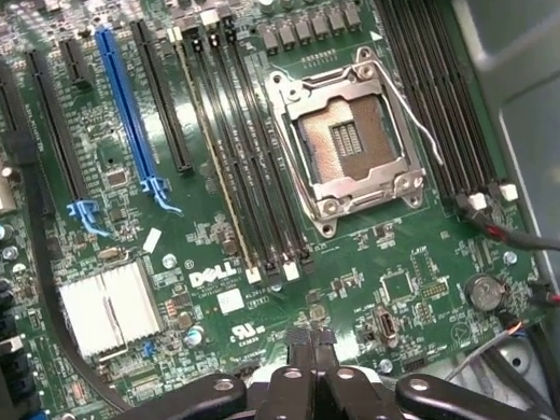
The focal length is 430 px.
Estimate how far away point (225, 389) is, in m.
0.098
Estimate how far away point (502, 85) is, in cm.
24.6
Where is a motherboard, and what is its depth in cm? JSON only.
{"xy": [259, 127], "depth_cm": 24.9}
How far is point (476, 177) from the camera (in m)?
0.255
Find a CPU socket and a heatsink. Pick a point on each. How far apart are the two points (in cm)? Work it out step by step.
CPU socket: pixel (343, 128), depth ≈ 25.3 cm
Heatsink: pixel (110, 308), depth ≈ 22.9 cm
Offset across the image ≈ 16.5 cm
Depth offset = 25.3 − 22.9 = 2.4 cm
Distance = √(offset across the image² + depth offset²) = √(16.5² + 2.4²) = 16.7 cm
